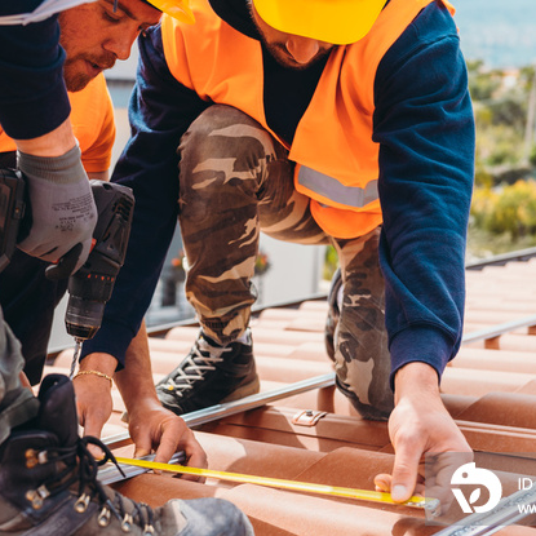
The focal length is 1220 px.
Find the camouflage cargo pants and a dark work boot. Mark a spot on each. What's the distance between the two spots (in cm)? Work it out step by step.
Camouflage cargo pants: at (270, 206), depth ≈ 211.2 cm
Dark work boot: at (209, 376), depth ≈ 203.9 cm
Difference across the image ≈ 31.0 cm
Depth difference = 211.2 - 203.9 = 7.3 cm
Distance = sqrt(difference across the image^2 + depth difference^2) = sqrt(31.0^2 + 7.3^2) = 31.8 cm
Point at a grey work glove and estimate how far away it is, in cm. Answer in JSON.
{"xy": [58, 207], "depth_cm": 142.5}
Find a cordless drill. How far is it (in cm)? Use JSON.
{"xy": [101, 253], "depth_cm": 159.8}
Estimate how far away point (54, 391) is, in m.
1.226
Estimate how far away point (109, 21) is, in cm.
159.4
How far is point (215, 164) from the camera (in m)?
1.880
